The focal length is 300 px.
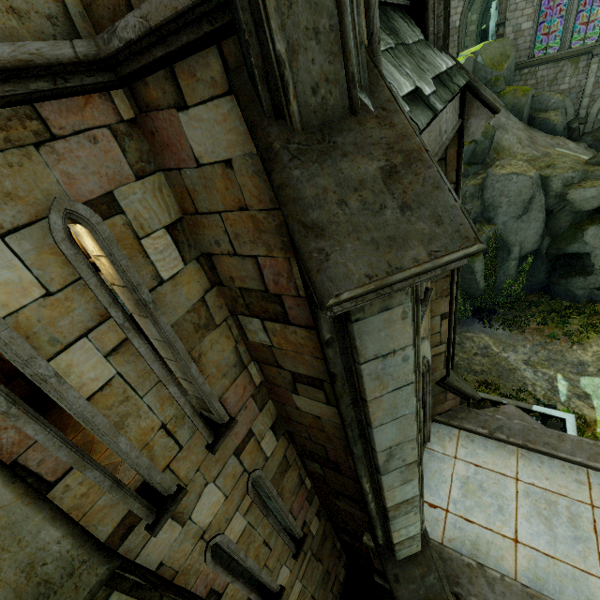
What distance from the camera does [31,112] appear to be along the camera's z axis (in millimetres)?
2057

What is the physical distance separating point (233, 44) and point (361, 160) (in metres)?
1.12

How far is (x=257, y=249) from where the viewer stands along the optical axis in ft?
9.50

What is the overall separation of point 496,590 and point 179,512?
6.16 m

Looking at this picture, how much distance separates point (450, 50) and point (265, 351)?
33371 millimetres

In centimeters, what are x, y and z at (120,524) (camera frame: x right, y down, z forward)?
(-176, 221, 295)

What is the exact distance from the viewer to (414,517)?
440 cm

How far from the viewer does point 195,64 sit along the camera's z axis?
2.07 metres

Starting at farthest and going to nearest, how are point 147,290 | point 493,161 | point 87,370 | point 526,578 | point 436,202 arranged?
point 493,161
point 526,578
point 147,290
point 87,370
point 436,202

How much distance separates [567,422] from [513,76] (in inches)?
1045

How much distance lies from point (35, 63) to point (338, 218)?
2217mm

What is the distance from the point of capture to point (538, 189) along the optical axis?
648 inches

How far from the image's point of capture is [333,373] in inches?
104

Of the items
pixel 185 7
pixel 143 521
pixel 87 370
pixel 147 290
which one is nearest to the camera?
pixel 185 7

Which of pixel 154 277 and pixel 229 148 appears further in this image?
pixel 154 277

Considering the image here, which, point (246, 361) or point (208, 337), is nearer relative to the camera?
point (208, 337)

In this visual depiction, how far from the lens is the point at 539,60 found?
23.1 metres

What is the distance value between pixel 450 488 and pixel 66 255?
28.8ft

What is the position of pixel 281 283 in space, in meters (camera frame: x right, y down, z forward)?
(-0.18, -0.17, 3.02)

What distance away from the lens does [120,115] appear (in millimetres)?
2527

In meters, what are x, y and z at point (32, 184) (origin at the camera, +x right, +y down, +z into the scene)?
(-1.88, -0.81, 2.10)

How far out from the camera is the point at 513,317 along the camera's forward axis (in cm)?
1845

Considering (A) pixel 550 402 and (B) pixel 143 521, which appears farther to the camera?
(A) pixel 550 402
